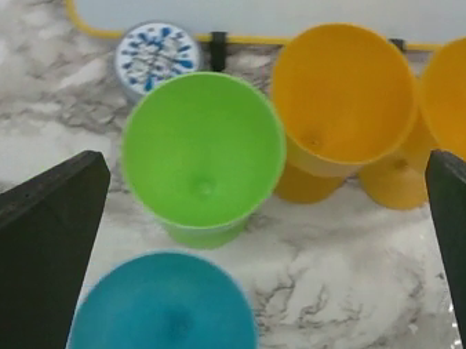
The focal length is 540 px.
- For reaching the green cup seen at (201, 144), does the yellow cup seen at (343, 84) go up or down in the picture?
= down
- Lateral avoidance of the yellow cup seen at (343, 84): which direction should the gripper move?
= left
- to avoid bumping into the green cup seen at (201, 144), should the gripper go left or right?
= right
